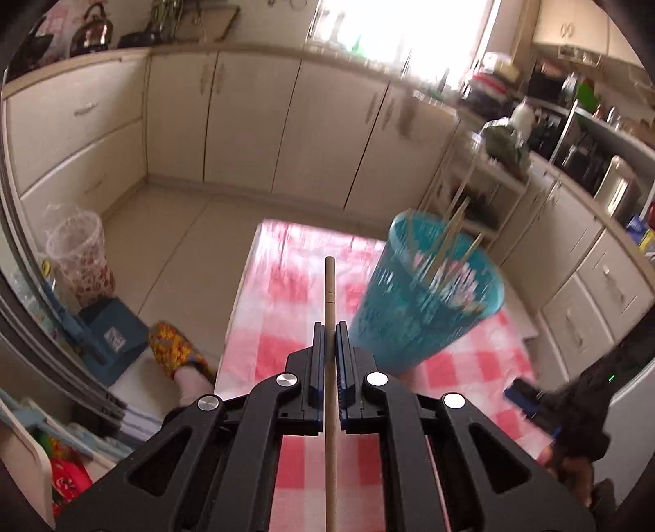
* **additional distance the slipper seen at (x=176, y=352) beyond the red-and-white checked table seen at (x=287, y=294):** 18 centimeters.
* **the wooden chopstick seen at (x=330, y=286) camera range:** 14 centimeters.
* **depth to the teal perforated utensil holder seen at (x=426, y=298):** 18 centimeters.
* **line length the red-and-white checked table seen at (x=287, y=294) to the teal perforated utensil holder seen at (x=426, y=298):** 20 centimeters.
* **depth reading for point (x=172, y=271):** 81 centimeters.
